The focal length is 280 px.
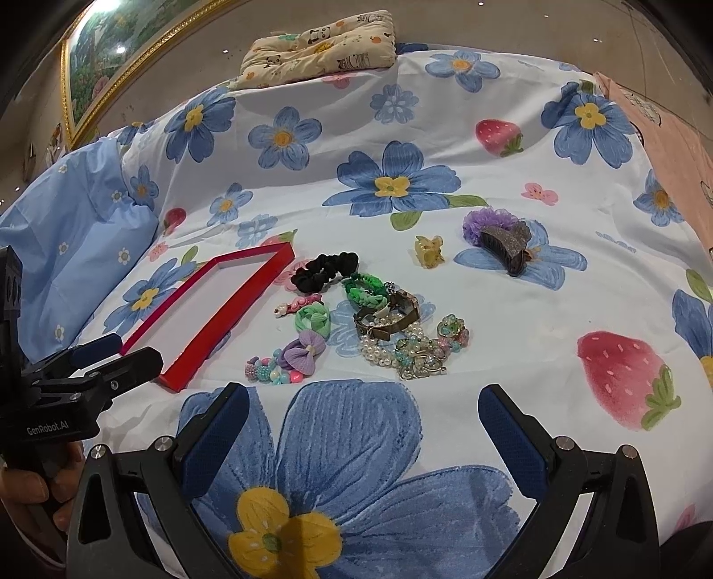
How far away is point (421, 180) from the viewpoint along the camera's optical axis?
0.53 metres

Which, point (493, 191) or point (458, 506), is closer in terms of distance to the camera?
point (458, 506)

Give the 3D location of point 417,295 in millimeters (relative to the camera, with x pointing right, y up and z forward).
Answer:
(59, 10, 289)

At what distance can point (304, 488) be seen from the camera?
5.57 inches

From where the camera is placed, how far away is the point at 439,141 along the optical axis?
524 millimetres

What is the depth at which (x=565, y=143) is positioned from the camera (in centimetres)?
39.8

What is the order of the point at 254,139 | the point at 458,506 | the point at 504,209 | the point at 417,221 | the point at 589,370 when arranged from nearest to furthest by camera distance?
the point at 458,506 < the point at 589,370 < the point at 504,209 < the point at 417,221 < the point at 254,139

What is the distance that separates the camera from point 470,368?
0.20m

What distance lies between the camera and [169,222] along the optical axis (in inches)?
27.19

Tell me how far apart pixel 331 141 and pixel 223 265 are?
0.37 metres

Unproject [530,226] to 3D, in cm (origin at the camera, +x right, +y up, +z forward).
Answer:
(25.5, 12.0, 34.6)

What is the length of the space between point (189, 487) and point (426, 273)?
30.1cm

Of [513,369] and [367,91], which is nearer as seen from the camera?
[513,369]

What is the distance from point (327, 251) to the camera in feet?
1.34

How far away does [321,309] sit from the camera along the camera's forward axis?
0.929 ft

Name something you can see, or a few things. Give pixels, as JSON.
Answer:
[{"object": "pearl bracelet", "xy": [392, 348]}]

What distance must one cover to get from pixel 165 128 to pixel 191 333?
27.63 inches

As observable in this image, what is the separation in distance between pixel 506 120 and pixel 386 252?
0.47m
